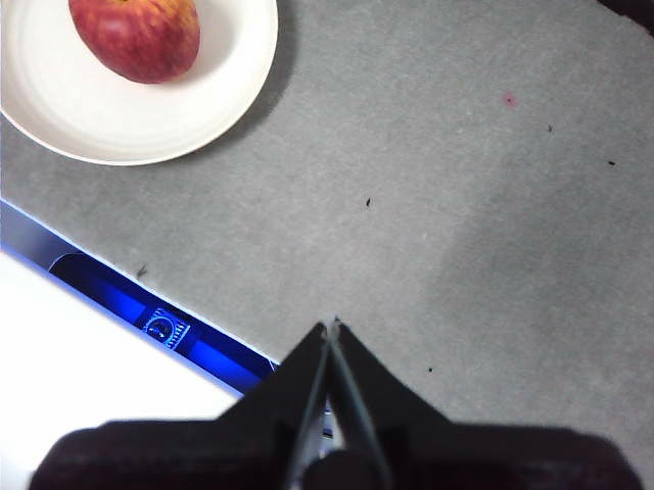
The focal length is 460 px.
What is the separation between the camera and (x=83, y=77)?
1.065 ft

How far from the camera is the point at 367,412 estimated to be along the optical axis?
7.6 centimetres

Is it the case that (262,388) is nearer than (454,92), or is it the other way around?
(262,388)

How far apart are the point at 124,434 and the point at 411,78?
0.338m

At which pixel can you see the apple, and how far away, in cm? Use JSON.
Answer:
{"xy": [135, 37], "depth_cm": 26.8}

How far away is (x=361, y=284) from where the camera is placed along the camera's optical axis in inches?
12.79

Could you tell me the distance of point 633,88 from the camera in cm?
35.8

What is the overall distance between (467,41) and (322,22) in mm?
111

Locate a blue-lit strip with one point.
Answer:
(162, 316)

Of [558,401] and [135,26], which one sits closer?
[135,26]

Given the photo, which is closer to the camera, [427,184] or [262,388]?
[262,388]

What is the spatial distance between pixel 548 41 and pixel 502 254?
6.75 inches

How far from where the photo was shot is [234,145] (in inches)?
12.97

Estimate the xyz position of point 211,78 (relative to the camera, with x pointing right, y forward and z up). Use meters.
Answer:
(-0.089, 0.333, 0.119)

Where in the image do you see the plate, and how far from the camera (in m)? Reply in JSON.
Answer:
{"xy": [220, 87], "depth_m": 0.331}

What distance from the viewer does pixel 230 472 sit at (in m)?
0.048

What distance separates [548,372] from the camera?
0.327m

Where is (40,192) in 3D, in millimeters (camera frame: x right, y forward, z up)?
(-200, 314, 35)

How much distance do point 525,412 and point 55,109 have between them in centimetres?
38.8

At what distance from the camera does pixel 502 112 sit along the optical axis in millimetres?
347
